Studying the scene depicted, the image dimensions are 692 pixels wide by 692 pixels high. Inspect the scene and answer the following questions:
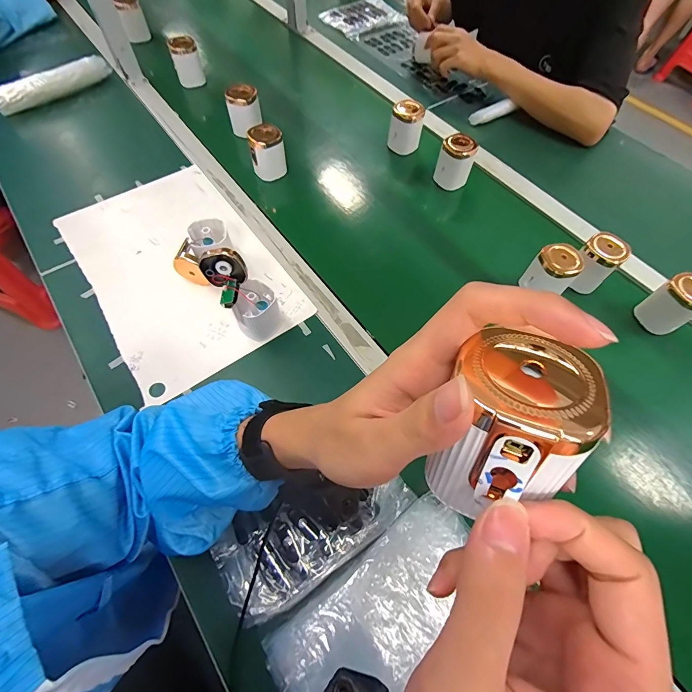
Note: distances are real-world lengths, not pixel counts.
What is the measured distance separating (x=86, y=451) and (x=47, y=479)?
46 millimetres

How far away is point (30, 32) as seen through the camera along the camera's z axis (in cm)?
87.4

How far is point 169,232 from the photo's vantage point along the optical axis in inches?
23.72

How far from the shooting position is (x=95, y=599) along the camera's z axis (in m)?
0.28

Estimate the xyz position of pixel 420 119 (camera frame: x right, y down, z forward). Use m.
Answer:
(0.136, -0.416, 0.669)

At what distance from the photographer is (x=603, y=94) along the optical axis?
2.328ft

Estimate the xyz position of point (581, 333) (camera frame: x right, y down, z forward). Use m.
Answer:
(0.077, -0.004, 0.119)

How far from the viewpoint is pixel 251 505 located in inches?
11.35

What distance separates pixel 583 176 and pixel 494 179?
28.5 cm

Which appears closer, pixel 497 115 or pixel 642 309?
pixel 642 309

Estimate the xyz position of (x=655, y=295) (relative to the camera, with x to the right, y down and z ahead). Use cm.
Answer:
(44.7, -7.2, 52.5)

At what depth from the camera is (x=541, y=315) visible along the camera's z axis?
0.410ft

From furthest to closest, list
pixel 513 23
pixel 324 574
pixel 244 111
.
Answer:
1. pixel 513 23
2. pixel 244 111
3. pixel 324 574

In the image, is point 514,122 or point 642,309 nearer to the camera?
point 642,309

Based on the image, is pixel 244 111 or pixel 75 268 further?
pixel 244 111

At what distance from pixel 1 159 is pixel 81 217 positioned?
32.5 cm

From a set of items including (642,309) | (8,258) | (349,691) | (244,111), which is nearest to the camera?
(349,691)

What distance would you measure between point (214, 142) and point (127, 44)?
235 mm

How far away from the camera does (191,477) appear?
27.2 centimetres

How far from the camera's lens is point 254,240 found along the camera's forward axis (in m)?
0.58

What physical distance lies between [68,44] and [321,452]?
4.149 feet

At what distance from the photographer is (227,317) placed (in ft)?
1.71

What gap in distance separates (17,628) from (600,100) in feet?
3.36
